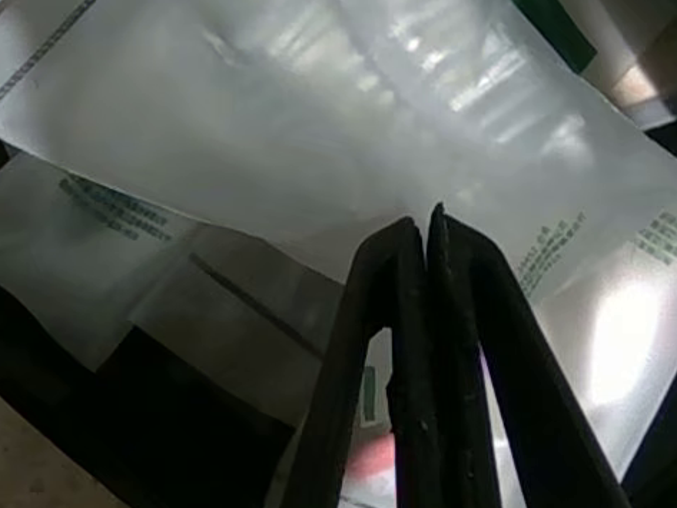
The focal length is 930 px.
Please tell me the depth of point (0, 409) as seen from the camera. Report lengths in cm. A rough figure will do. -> Around 19 cm.
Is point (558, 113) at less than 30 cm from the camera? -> Yep
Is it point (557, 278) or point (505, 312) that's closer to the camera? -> Point (505, 312), I think.
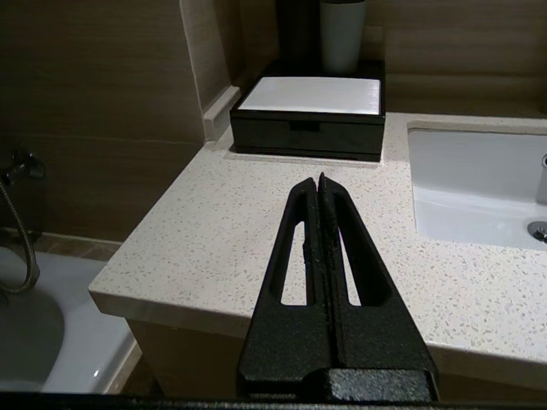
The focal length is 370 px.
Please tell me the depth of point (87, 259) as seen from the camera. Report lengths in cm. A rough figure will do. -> Around 74 cm.
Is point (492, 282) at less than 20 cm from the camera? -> Nope
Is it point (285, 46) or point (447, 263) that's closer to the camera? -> Point (447, 263), I think.
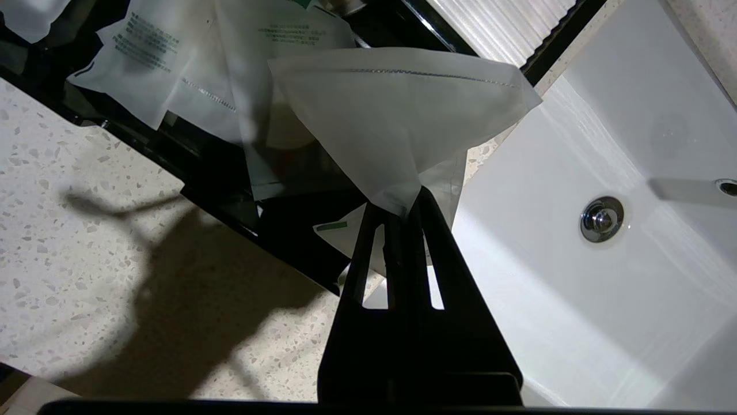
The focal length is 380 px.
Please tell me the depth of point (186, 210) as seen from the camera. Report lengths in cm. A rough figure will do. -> Around 21 cm.
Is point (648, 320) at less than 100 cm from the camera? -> Yep
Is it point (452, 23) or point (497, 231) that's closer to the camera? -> Point (452, 23), I think.
